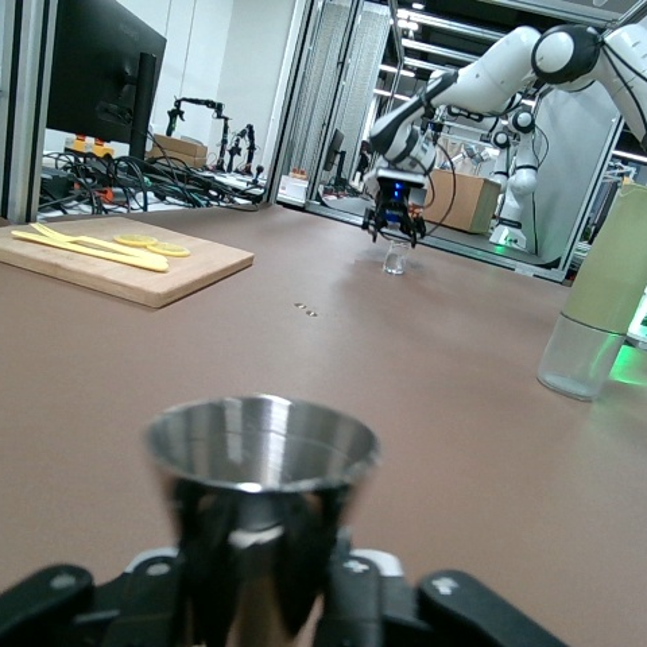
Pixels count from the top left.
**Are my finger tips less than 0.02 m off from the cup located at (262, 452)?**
No

